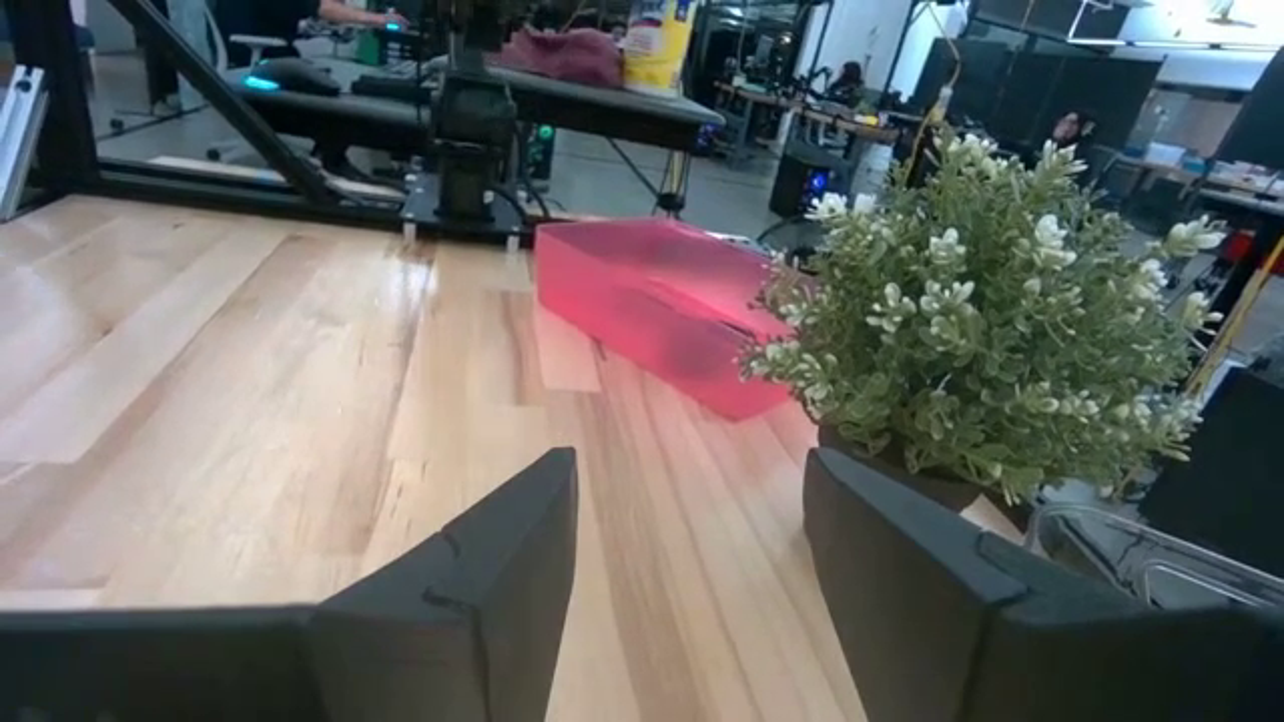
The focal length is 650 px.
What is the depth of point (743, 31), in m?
4.738
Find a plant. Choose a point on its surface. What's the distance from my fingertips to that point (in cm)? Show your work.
Where the fingertips would meet: at (698, 476), depth ≈ 10.9 cm
Plant: at (988, 349), depth ≈ 23.2 cm
Forward = object depth - fingertip depth = 23.2 - 10.9 = 12.3 cm
Right of the fingertips ≈ 11.6 cm
Down from the fingertips ≈ -2.4 cm
Straight-line distance = √(forward² + right² + down²) = √(12.3² + 11.6² + (-2.4)²) = 17.1 cm
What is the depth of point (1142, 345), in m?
0.246
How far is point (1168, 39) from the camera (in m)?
3.818
